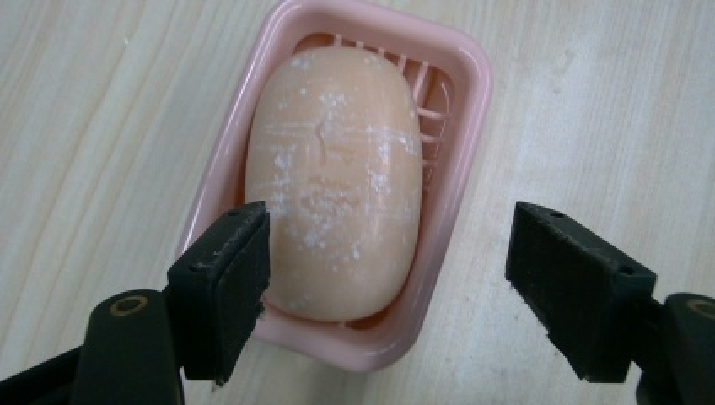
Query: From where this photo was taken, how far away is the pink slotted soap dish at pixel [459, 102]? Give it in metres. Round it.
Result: 0.13 m
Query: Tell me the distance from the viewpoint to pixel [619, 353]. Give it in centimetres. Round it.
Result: 7 cm
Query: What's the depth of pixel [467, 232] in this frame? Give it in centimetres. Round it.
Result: 15 cm
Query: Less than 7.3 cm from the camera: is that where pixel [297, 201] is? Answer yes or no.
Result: no
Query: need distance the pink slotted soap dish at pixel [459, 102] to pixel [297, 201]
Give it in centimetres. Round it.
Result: 7 cm
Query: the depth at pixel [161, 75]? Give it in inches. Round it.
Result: 6 in
